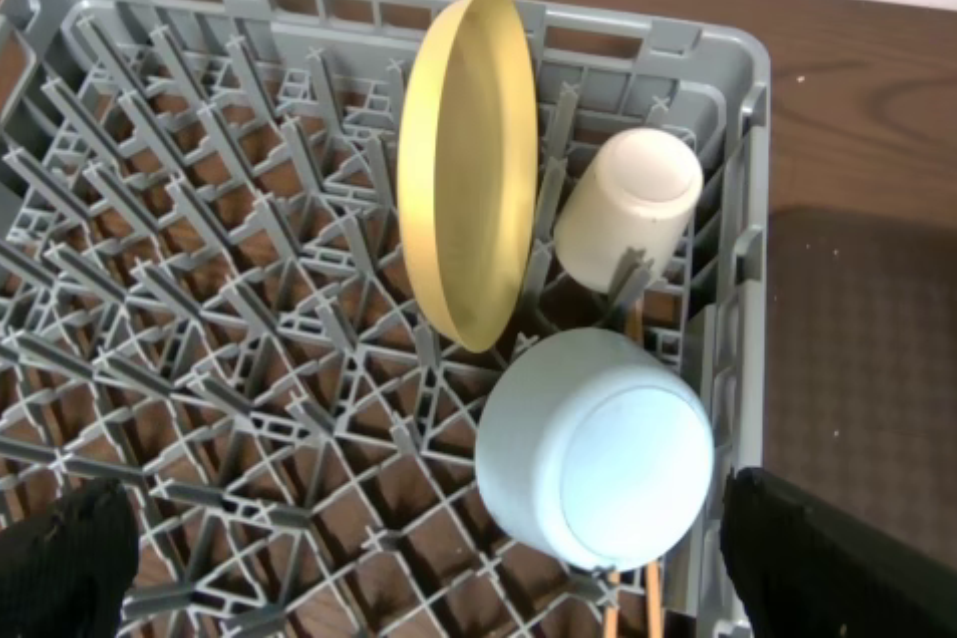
Query: In which direction and by how much should the end effector translate sideways to align with the yellow plate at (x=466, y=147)?
Result: 2.6 centimeters right
Query: How much does the wrist need to advance for the fingertips to be even with the yellow plate?
Result: 29.7 centimeters
